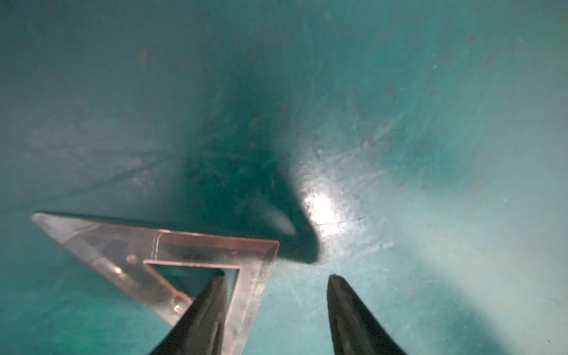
camera distance difference the spot at pixel x=466, y=304 vs the spot at pixel x=406, y=281: 1.2 inches.
further back: the set square at x=165, y=245 or the spot at pixel x=380, y=301: The spot at pixel x=380, y=301.
the spot at pixel x=407, y=237 depth (from camera): 4.5 inches.
the spot at pixel x=408, y=158 z-depth: 3.7 inches.
point-to-point distance the set square at x=165, y=245–the spot at pixel x=342, y=245: 3.2 inches.
range to the spot at pixel x=516, y=30: 3.2 inches.
the spot at pixel x=342, y=245 camera distance: 4.1 inches.
